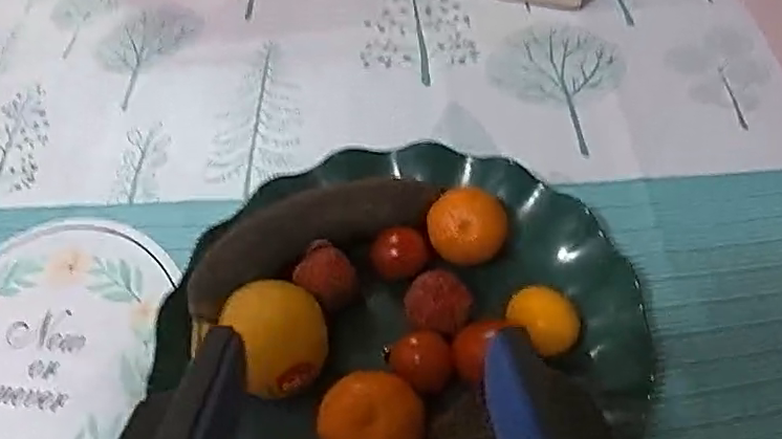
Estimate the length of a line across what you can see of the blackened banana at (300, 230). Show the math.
Real size ≈ 12.7 cm
Edge pixels: (187, 287), (406, 179)
Apparent size = √((406 - 187)² + (287 - 179)²) = 244 px
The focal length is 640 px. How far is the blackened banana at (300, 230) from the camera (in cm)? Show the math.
Depth = focal length · real size / apparent size = 640 · 12.7 / 244 = 33.3 cm
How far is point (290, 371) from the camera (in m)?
0.274
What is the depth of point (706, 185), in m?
0.347
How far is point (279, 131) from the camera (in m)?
0.418
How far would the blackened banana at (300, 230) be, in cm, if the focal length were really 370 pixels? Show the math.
Depth = focal length · real size / apparent size = 370 · 12.7 / 244 = 19.3 cm
